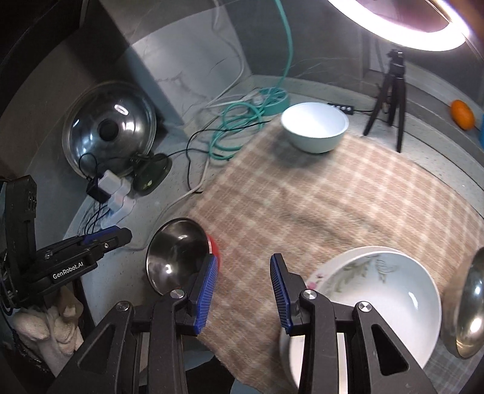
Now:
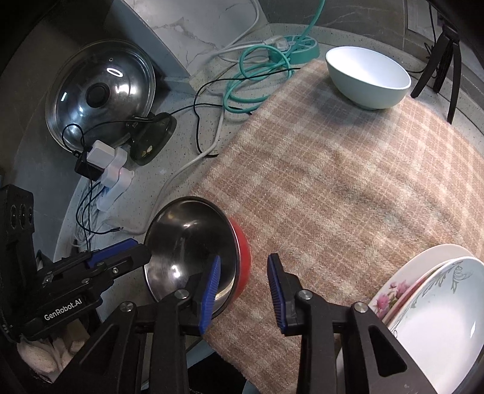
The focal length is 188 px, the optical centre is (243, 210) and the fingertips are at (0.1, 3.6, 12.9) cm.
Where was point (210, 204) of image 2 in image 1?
[196, 224]
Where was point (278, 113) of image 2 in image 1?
[246, 161]
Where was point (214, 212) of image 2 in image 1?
[198, 230]
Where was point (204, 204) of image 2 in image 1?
[192, 223]
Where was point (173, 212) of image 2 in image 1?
[171, 227]
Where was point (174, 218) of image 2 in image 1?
[170, 232]
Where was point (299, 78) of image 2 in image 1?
[265, 131]
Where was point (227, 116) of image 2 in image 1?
[211, 162]
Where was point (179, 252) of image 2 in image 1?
[172, 256]
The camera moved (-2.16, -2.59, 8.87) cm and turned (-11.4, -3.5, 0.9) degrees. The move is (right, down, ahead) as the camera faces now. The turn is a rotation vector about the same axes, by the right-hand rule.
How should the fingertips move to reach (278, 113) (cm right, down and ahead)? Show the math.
Same point in image 1: (246, 161)
Lens distortion: too large to triangulate
Estimated depth: about 21.5 cm
Right of the camera: about 4.5 cm
Down from the camera: about -12.5 cm
Offset = (right, down, depth) - fingertips = (4.5, -12.5, 21.5) - (0.1, 3.6, 12.9) = (4.4, -16.1, 8.6) cm
Between the fingers? no
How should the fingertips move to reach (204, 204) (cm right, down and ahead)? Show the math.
Same point in image 1: (192, 223)
Lens distortion: too large to triangulate
Estimated depth: about 15.4 cm
Right of the camera = (x - centre x) * depth / focal length = (204 - 243) * 15.4 / 188 = -3.2 cm
Down from the camera = (y - centre y) * depth / focal length = (204 - 210) * 15.4 / 188 = -0.5 cm
Offset = (right, down, depth) - fingertips = (-3.2, -0.5, 15.4) - (0.1, 3.6, 12.9) = (-3.3, -4.1, 2.5) cm
Between the fingers? no
